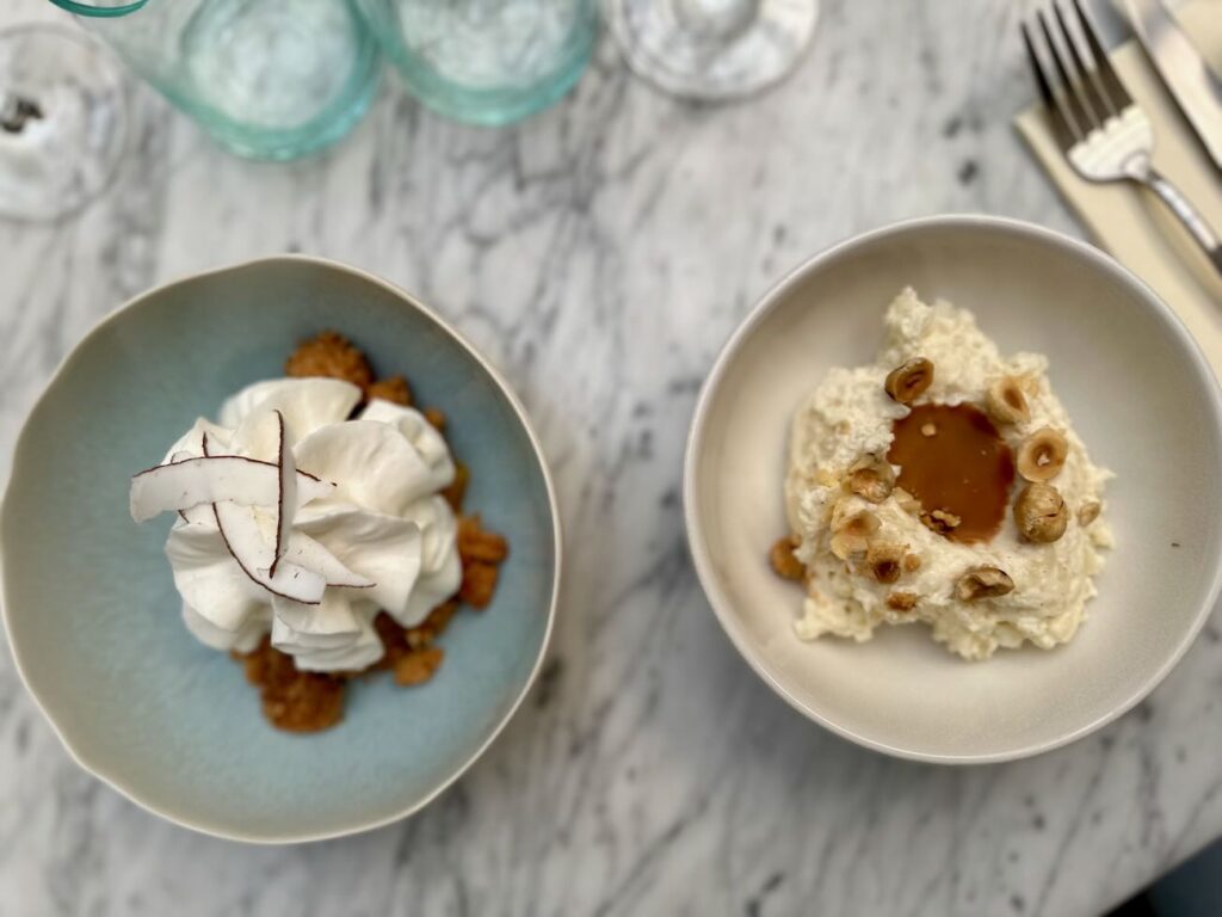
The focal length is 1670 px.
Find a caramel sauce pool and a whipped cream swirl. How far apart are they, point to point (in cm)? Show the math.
Caramel sauce pool: at (955, 466), depth ≈ 47.9 cm
Whipped cream swirl: at (341, 523), depth ≈ 46.5 cm
Difference across the image ≈ 17.5 cm
Depth difference = 47.9 - 46.5 = 1.4 cm
Straight-line distance = sqrt(difference across the image^2 + depth difference^2) = sqrt(17.5^2 + 1.4^2) = 17.6 cm
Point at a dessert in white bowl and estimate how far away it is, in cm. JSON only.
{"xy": [940, 494], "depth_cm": 47.8}
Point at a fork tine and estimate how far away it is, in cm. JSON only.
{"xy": [1050, 97], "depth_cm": 50.3}
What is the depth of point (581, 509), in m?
0.517
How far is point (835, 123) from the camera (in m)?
0.518
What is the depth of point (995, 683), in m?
0.486
